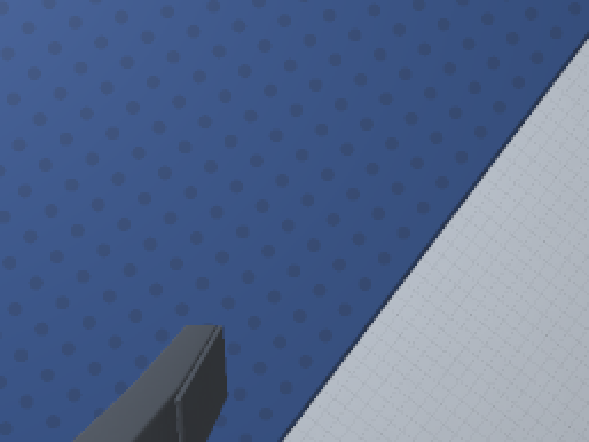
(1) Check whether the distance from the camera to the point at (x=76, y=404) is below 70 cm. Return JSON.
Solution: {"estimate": true}
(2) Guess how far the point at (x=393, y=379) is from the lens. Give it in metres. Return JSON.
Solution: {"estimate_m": 1.24}
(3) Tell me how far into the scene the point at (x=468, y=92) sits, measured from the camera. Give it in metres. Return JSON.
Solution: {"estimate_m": 0.29}
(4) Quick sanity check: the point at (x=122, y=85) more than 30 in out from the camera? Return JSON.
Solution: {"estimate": false}
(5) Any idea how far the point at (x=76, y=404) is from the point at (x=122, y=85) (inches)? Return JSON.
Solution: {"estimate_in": 5}
